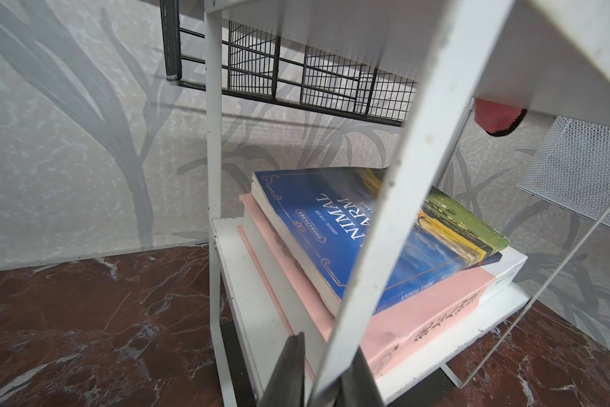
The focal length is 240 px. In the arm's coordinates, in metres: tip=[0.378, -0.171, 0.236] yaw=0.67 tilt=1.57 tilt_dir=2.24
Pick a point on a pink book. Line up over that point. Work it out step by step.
Pink book: at (405, 325)
Going straight down, the gripper lands: below the image
Error right in the image ≈ 0.058 m
Error up in the image ≈ 0.038 m
Image right, in the arm's axes = (cos(yaw), sin(yaw)) = (cos(0.67), sin(0.67)) = (0.784, 0.621)
Image up, in the arm's axes = (-sin(yaw), cos(yaw)) = (-0.621, 0.784)
Move = error right × image right + error up × image up = 0.058 × (0.784, 0.621) + 0.038 × (-0.621, 0.784) = (0.022, 0.066) m
Goal = tip + move = (0.378, -0.171) + (0.022, 0.066) = (0.400, -0.105) m
Distance to move = √(0.022² + 0.066²) = 0.070 m
Lined up to begin with (within 0.02 m)? 0.070 ≥ 0.02, so no
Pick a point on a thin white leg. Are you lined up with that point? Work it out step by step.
Thin white leg: at (401, 199)
Going straight down, the gripper lands: below the image
Error right in the image ≈ 0.001 m
Error up in the image ≈ -0.018 m, after correcting for the viewing angle (in raw pixels, the point is above the landing spot)
Image right, in the arm's axes = (cos(yaw), sin(yaw)) = (cos(0.67), sin(0.67)) = (0.784, 0.621)
Image up, in the arm's axes = (-sin(yaw), cos(yaw)) = (-0.621, 0.784)
Move = error right × image right + error up × image up = 0.001 × (0.784, 0.621) + (-0.018) × (-0.621, 0.784) = (0.012, -0.013) m
Goal = tip + move = (0.378, -0.171) + (0.012, -0.013) = (0.390, -0.184) m
Distance to move = √(0.012² + (-0.013)²) = 0.018 m
Lined up (within 0.02 m)? 0.018 < 0.02, so yes
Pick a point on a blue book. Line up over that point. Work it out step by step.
Blue book: at (318, 205)
Going straight down, the gripper lands: below the image
Error right in the image ≈ -0.003 m
Error up in the image ≈ 0.117 m
Image right, in the arm's axes = (cos(yaw), sin(yaw)) = (cos(0.67), sin(0.67)) = (0.784, 0.621)
Image up, in the arm's axes = (-sin(yaw), cos(yaw)) = (-0.621, 0.784)
Move = error right × image right + error up × image up = -0.003 × (0.784, 0.621) + 0.117 × (-0.621, 0.784) = (-0.075, 0.090) m
Goal = tip + move = (0.378, -0.171) + (-0.075, 0.090) = (0.303, -0.081) m
Distance to move = √((-0.075)² + 0.090²) = 0.117 m
Lined up to begin with (within 0.02 m)? 0.117 ≥ 0.02, so no
